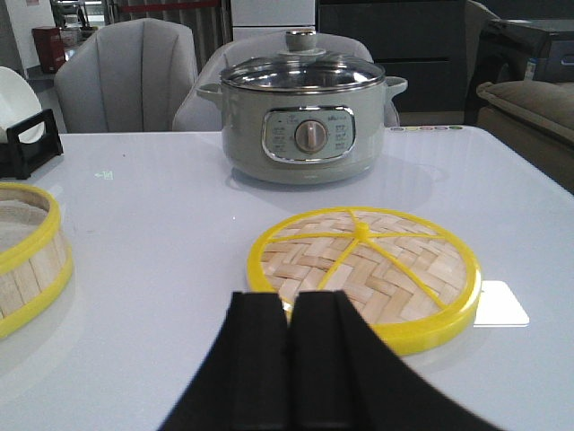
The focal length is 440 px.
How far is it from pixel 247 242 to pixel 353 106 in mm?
226

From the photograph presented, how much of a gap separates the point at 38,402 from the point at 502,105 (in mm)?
1582

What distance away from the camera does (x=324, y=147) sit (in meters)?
0.566

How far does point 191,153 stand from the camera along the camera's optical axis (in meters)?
0.764

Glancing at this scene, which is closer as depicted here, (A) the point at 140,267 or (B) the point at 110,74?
(A) the point at 140,267

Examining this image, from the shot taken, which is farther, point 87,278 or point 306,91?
point 306,91

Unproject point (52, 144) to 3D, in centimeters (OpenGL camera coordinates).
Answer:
(-39.2, 10.3, -75.4)

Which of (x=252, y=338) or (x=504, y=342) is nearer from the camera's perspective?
(x=252, y=338)

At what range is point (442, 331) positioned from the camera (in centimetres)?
34.4

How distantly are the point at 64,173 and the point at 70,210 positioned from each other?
0.476 ft

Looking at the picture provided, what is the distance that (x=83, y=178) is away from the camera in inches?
26.71

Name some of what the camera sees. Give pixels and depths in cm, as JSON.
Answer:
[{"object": "lid", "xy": [377, 259], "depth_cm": 39.5}]

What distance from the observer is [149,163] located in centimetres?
72.8

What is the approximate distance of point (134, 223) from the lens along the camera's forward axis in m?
0.545

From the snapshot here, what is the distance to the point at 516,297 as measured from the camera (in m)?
0.404

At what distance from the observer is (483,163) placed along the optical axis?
0.697 m

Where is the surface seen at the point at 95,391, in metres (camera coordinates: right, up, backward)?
(-0.135, -0.133, -0.318)

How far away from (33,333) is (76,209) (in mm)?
239
